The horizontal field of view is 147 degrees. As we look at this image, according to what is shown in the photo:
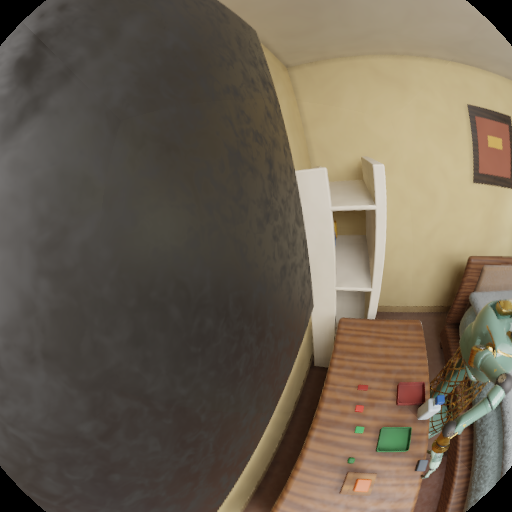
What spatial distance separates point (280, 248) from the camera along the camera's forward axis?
46.1 cm

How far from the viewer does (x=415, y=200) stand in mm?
1288

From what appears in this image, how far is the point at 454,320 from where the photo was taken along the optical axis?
3.720 feet

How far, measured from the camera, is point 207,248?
9.58 inches

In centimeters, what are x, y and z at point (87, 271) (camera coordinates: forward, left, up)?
(11.5, 13.0, -1.2)

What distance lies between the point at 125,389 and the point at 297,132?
5.148 ft

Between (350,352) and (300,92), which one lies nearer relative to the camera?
(350,352)

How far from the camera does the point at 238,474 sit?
0.928 ft

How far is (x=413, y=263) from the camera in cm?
155.1

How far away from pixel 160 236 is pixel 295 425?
1.76 metres

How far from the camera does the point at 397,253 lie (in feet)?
5.22

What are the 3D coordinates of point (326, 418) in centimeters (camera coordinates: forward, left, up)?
(61.3, -29.9, -69.0)

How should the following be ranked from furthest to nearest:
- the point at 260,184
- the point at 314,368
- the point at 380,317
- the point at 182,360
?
1. the point at 380,317
2. the point at 314,368
3. the point at 260,184
4. the point at 182,360

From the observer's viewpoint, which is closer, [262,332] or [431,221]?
[262,332]

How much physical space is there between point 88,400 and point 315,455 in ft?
2.78

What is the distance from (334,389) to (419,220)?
1.57 m

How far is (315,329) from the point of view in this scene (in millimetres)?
1394

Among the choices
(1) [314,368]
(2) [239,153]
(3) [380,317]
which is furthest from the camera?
(3) [380,317]

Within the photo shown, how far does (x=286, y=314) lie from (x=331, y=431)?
61.0 cm

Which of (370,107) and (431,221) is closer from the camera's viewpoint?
(370,107)

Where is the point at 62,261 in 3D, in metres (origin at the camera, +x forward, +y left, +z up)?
(0.096, 0.140, -0.004)

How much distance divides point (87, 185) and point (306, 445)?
98.0 centimetres

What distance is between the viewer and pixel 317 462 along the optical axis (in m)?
0.44
